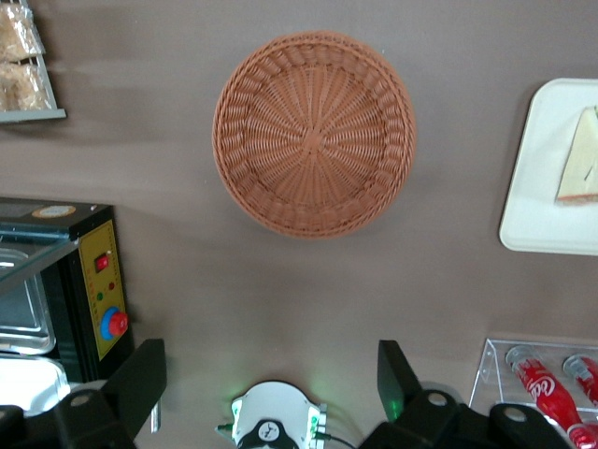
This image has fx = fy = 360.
how much do i slide the jaws over and up or down so they're lined up on the empty basket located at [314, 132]
Measure in inches.

Shift 1 inch right and 5 inches up.

Tell me whether the jaws would still fall short of the empty basket once pushed 20 inches along their axis. Return a boolean.

false

